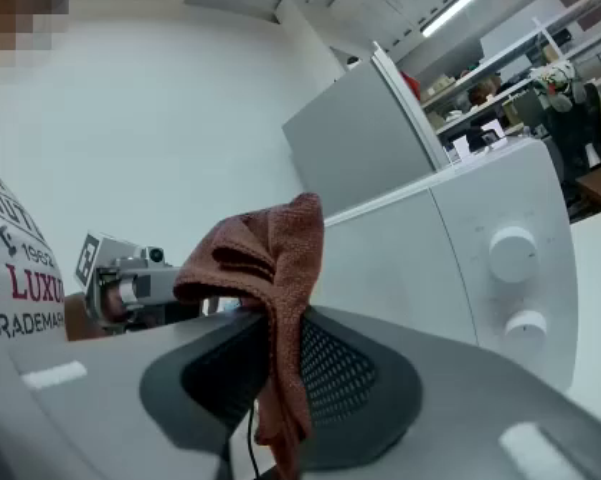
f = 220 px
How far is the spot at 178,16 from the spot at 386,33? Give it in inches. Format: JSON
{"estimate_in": 106.4}
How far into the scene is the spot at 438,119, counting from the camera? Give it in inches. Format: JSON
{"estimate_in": 96.8}
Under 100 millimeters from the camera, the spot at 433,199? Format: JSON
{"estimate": false}
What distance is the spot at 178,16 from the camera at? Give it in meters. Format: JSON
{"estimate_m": 0.816}
